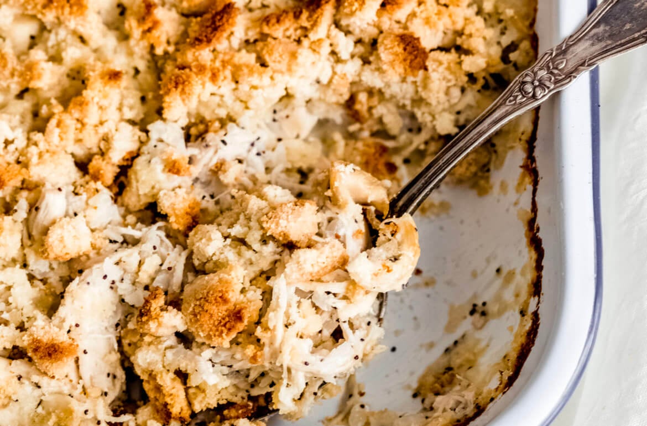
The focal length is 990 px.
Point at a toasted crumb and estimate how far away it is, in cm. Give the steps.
Pixel: (217, 307)
Endpoints: (208, 342), (229, 268)
Apparent size = √((229 − 208)² + (342 − 268)²) = 77 px
Real size ≈ 2.4 cm
Distance = focal length × real size ÷ apparent size = 990 × 2.4 ÷ 77 = 30.9 cm
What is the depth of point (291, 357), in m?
0.305
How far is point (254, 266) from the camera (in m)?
0.317
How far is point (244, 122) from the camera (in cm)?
33.9
